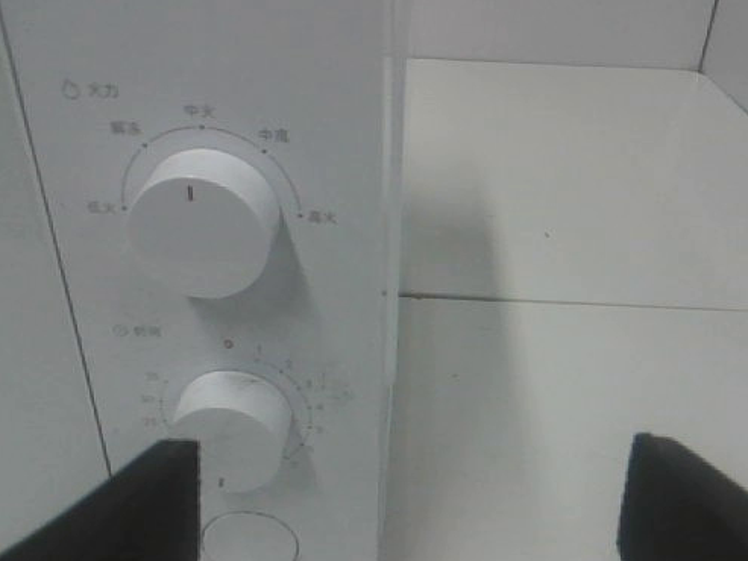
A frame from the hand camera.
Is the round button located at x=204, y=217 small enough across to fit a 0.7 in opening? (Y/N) N
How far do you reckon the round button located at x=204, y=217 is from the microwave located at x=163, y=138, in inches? It comes to 1.0 in.
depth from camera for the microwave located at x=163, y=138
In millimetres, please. Roughly 201 mm.
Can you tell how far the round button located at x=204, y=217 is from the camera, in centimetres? About 19.4 cm from the camera.
